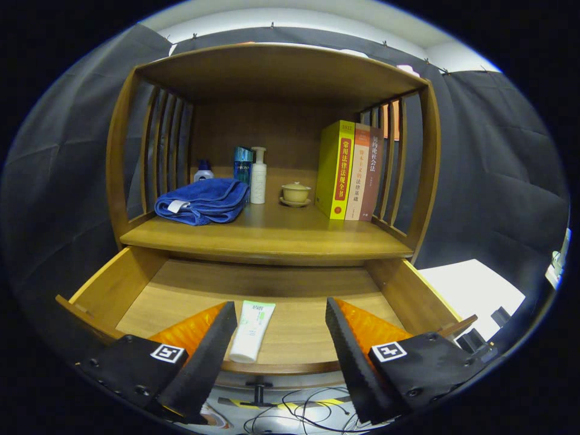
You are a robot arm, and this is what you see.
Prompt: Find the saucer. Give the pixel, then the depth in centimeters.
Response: [295, 204], 54 cm

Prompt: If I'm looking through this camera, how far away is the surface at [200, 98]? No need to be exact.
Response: 44 cm

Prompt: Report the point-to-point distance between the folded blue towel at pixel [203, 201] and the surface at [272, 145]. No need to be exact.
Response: 34 cm

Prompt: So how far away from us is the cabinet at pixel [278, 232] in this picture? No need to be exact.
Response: 36 cm

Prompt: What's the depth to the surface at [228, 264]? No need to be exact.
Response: 43 cm

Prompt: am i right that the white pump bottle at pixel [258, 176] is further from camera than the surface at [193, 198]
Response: yes

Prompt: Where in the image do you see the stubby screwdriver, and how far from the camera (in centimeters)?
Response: not found

